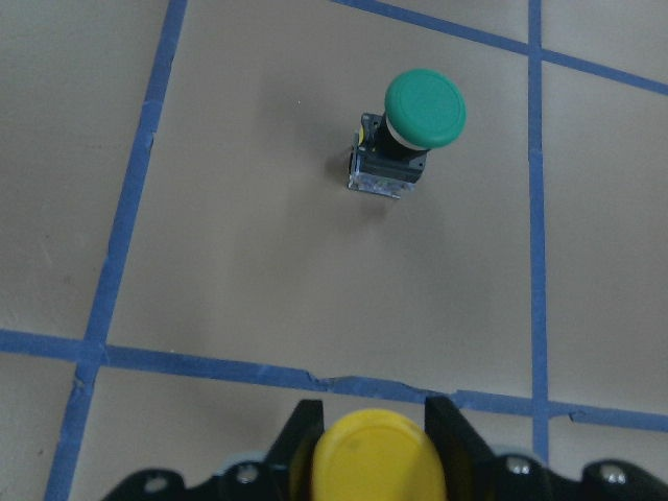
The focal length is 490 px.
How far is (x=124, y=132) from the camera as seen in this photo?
259mm

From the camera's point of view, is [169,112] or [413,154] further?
[169,112]

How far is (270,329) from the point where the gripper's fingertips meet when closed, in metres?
0.10

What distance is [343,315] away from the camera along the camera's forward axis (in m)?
0.26

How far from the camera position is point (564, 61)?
1.117ft

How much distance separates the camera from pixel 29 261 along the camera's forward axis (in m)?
0.23

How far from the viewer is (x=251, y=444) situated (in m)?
0.24

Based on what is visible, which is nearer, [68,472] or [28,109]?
[68,472]

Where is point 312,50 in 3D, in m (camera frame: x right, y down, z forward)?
(-0.014, -0.122, 0.297)

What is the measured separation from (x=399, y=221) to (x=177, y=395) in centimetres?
15.0

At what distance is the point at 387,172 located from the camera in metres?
0.26

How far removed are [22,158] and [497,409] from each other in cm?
28.3

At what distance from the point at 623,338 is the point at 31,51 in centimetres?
37.7

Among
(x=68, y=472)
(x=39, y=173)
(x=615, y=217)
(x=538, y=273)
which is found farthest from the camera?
(x=615, y=217)

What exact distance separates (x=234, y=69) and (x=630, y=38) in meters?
0.30

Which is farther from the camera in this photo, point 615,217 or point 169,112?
point 615,217

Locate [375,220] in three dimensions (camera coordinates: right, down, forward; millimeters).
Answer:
(22, -17, 279)

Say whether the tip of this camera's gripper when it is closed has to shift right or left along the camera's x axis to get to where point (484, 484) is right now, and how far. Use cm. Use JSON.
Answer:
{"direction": "right", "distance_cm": 2.1}

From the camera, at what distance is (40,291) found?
23.1 centimetres

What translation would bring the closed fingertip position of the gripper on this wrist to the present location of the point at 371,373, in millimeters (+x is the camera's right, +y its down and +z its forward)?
(7, 7, 97)

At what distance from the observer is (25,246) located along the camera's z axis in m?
0.23

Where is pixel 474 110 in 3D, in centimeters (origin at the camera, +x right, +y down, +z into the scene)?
(8.9, -9.1, 31.3)

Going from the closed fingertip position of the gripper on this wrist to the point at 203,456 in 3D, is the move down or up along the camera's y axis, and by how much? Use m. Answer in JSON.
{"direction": "down", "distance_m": 0.040}

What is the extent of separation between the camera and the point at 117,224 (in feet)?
0.81

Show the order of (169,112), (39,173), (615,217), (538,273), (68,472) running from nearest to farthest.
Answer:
(68,472) → (39,173) → (169,112) → (538,273) → (615,217)

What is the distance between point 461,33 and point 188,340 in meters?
0.26

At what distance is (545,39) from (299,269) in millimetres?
245
